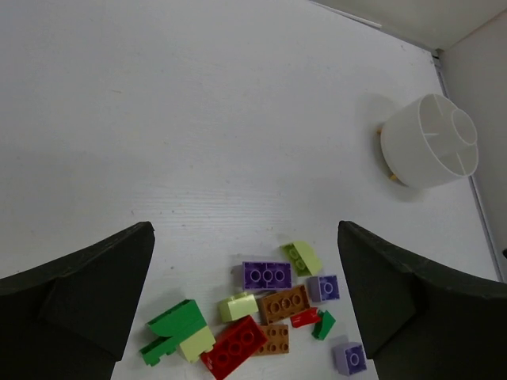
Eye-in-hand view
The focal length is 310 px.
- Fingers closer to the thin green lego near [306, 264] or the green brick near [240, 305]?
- the green brick
